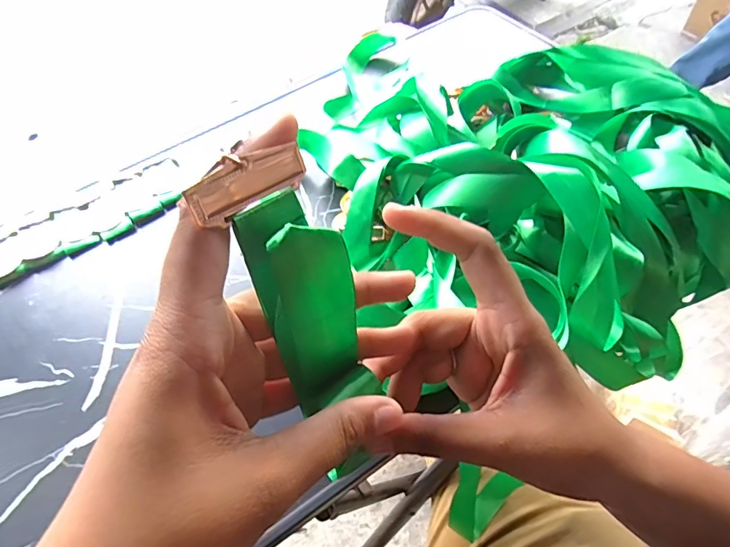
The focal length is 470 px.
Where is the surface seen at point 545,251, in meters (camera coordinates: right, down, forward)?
(0.140, -0.017, 0.361)

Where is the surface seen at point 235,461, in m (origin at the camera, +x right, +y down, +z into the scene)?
(-0.038, 0.055, 0.138)

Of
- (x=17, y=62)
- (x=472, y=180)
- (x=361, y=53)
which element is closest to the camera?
(x=472, y=180)

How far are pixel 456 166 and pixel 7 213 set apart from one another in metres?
2.00

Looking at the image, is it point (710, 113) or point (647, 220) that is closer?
point (647, 220)

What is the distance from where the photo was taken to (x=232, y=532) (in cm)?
12.9

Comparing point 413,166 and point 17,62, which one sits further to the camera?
point 17,62

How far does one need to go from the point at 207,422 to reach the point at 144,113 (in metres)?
2.25

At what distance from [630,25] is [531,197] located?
204.9 cm

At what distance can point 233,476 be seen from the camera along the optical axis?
0.443 ft

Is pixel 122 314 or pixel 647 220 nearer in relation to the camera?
pixel 647 220

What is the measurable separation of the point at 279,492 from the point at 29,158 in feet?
6.94

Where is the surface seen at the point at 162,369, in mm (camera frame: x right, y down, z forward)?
(-57, 27, 132)

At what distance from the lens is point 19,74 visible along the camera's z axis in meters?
1.77

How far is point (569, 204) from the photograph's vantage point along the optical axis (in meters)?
0.31

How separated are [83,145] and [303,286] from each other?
6.981 ft

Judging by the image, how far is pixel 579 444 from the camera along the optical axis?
196 millimetres

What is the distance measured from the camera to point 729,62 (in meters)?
1.28

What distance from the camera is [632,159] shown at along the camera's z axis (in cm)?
41.4

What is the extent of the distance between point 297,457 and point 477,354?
110 millimetres

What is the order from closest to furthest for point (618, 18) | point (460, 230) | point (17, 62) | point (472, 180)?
point (460, 230) → point (472, 180) → point (17, 62) → point (618, 18)

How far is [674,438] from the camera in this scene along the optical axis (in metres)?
0.77

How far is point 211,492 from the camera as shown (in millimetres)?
130
